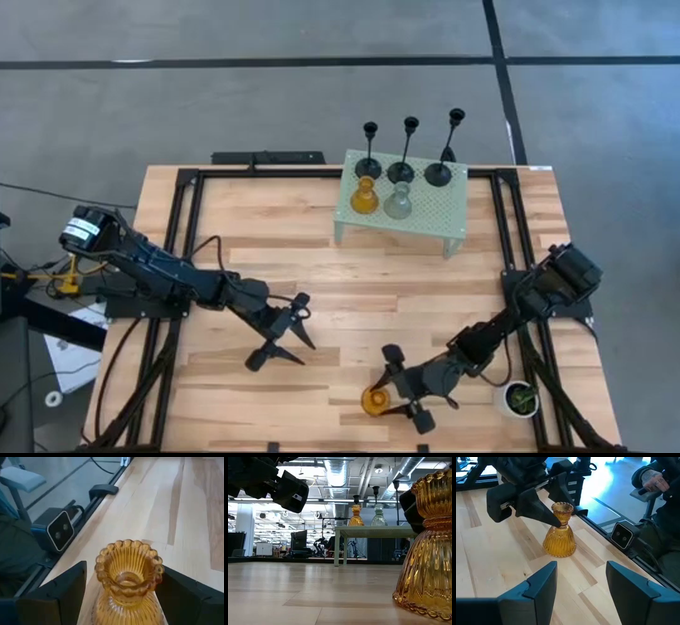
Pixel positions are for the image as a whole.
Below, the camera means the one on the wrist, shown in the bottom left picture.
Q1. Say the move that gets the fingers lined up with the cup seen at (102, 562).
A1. 1.2 centimeters to the left / 1.2 centimeters up.

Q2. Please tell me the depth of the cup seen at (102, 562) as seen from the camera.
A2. 9.2 centimeters.

